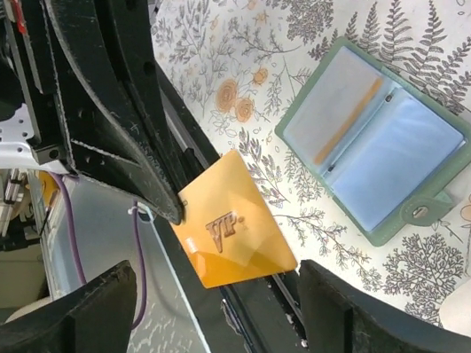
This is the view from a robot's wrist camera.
To slide the soft teal-edged bi-fold card holder at (379,141) to the horizontal centre of the photo, which way should it move, right or left?
A. right B. left
Answer: B
Which side edge, right or left, would the soft teal-edged bi-fold card holder at (379,141) leave the frame through if it took the longest horizontal path out?
A. right B. left
Answer: B
